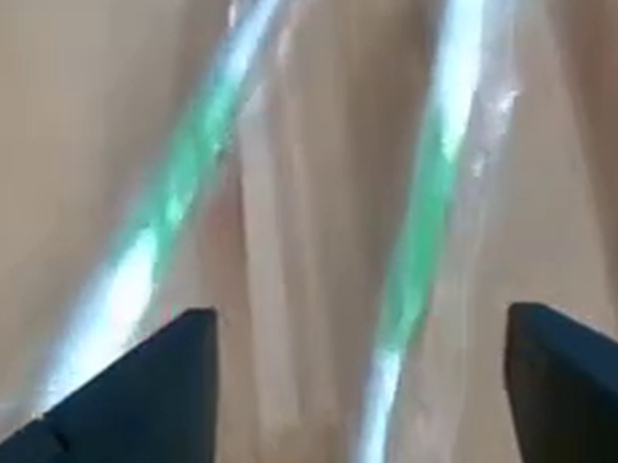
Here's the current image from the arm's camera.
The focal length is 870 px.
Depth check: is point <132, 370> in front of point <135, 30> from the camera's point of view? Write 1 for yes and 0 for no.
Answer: 1
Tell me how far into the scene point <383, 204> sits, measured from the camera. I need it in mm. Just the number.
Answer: 219
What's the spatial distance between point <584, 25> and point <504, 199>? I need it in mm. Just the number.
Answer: 56
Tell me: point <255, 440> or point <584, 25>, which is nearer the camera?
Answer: point <255, 440>
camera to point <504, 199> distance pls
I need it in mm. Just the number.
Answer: 219
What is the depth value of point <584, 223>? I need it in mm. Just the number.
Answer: 216
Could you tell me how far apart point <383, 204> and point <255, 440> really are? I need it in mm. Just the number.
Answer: 65
